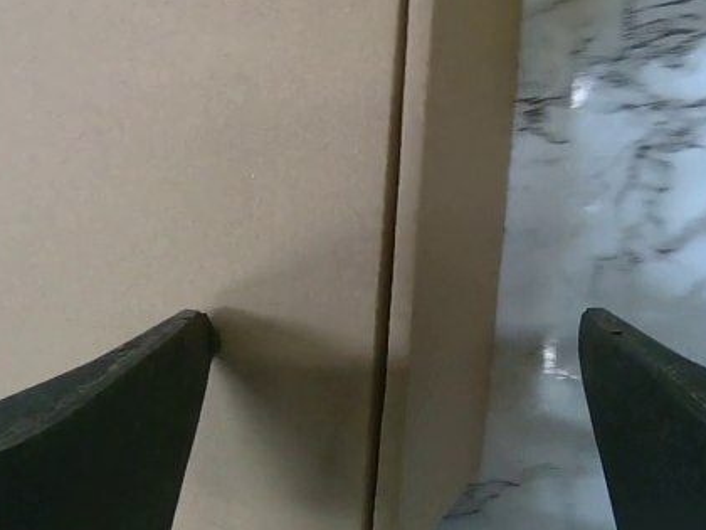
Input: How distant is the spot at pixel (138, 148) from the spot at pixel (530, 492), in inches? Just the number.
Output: 5.5
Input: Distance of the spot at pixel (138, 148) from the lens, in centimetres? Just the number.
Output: 15.9
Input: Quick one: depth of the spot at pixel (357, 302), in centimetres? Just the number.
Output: 13.5
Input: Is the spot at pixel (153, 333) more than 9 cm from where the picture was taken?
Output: yes
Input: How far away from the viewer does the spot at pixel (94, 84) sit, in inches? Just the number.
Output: 6.5
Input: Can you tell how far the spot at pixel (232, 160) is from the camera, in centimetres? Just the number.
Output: 14.6
